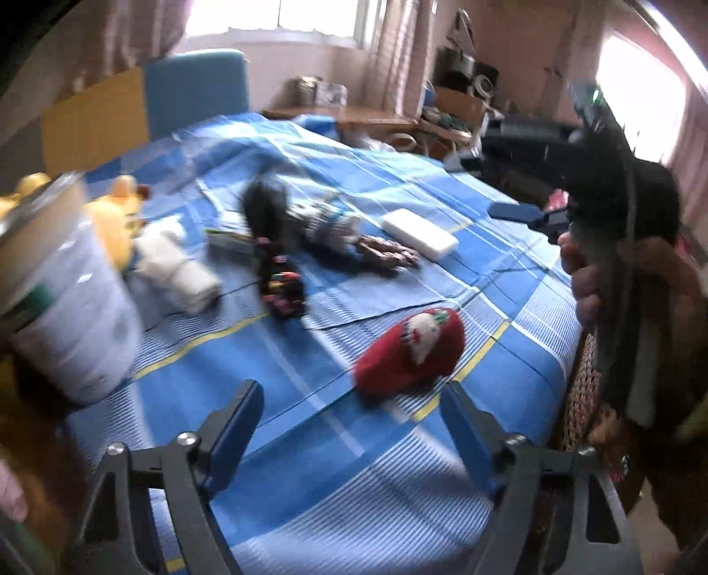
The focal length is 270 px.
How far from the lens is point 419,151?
1533mm

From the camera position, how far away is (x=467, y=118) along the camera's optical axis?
1.52 metres

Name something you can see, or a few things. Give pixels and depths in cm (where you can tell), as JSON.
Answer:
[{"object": "red knitted plush", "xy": [411, 349], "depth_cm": 19.2}, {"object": "blue checked bedspread", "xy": [336, 176], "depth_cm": 45.8}, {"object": "large tin can", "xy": [58, 301]}, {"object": "white rolled sock", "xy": [176, 265], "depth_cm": 21.9}]

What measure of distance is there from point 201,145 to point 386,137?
832 millimetres

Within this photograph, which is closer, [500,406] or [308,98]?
[500,406]

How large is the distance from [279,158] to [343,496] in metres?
0.53

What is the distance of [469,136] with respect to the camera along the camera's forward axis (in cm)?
137.7

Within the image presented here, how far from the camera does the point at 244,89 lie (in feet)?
2.18

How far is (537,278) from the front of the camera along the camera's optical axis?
12.95 inches

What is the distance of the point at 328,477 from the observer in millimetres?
152

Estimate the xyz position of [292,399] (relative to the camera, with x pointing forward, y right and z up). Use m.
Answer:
(0.189, -0.043, -0.066)

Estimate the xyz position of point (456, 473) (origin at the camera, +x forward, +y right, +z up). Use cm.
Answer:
(15.4, 7.3, -11.5)

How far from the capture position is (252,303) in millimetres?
249

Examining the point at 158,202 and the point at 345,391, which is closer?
the point at 345,391

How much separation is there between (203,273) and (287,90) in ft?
4.31

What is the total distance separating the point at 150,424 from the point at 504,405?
289 mm

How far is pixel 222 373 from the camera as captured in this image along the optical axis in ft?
0.64

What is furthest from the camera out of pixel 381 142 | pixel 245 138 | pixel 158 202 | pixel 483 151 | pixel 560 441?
pixel 381 142
